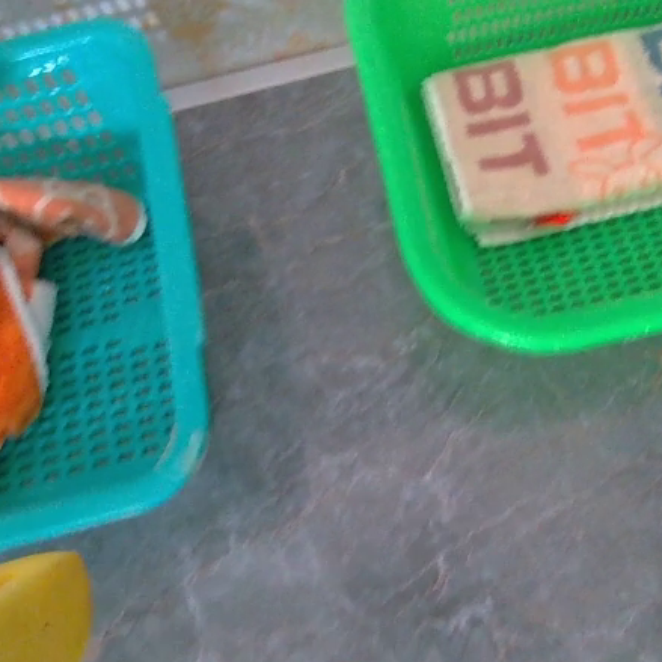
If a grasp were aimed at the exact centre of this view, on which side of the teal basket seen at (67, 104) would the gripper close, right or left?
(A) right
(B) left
A
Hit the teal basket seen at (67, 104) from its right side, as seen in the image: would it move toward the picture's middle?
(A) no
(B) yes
A
